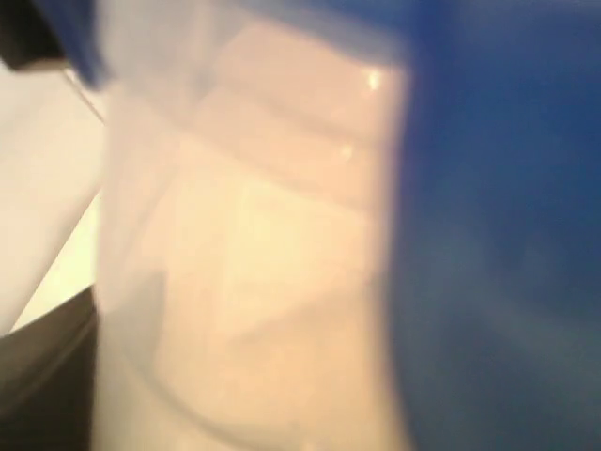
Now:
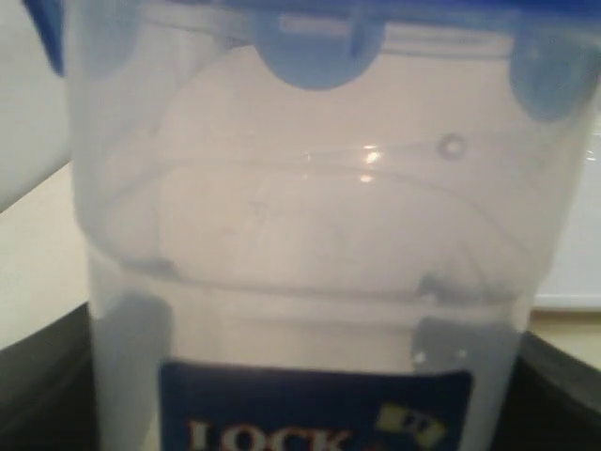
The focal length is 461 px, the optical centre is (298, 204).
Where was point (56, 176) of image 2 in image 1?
[45, 282]
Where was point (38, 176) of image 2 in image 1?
[31, 288]
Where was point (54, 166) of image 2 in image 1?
[43, 273]
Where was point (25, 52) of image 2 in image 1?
out of view
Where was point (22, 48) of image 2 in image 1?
out of view
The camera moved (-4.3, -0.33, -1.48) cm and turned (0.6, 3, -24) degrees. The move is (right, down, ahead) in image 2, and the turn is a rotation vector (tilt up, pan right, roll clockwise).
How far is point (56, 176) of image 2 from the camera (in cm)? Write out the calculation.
In image 1: (45, 282)
Lens distortion: small
Corrected for the turn = (45, 282) rotated by (-0.6, -3, 24) degrees = (2, 171)
Disparity in x = 2 - 56 = -54 px
Pixels from centre = 2 - 298 = -296 px
Depth = (focal length * move right - pixels from centre * move ahead) / disparity = (461 * (-4.3) - (-296) * (-1.48)) / (-54) = (-1982.3 - 438.08) / (-54) = -2420.38 / (-54) = 44.8 cm
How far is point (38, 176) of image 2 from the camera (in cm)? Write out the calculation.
In image 1: (31, 288)
Lens distortion: small
Corrected for the turn = (31, 288) rotated by (-0.6, -3, 24) degrees = (-15, 171)
Disparity in x = -15 - 38 = -53 px
Pixels from centre = -15 - 298 = -313 px
Depth = (focal length * move right - pixels from centre * move ahead) / disparity = (461 * (-4.3) - (-313) * (-1.48)) / (-53) = (-1982.3 - 463.24) / (-53) = -2445.54 / (-53) = 46.1 cm
